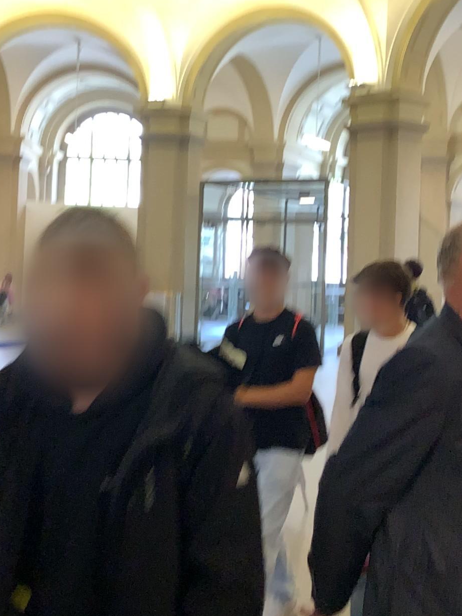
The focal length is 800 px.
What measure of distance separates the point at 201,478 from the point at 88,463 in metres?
0.19

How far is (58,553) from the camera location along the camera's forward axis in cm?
142

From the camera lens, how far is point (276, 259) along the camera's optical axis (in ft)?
11.6

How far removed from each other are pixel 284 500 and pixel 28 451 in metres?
2.34

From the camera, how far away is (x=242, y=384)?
3480 millimetres

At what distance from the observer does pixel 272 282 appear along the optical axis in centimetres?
351

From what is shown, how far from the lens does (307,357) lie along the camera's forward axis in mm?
3493

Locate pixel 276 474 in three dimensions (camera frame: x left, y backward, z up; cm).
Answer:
(-20, -353, -72)

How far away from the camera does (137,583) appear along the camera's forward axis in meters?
1.36

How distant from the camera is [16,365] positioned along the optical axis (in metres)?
1.48

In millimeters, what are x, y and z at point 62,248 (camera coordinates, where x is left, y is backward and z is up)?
(257, -1240, 91)

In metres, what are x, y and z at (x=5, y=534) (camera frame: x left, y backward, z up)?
(0.38, -1.42, -0.38)

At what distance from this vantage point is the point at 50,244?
1.25 m

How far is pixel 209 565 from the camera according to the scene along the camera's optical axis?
1391 mm
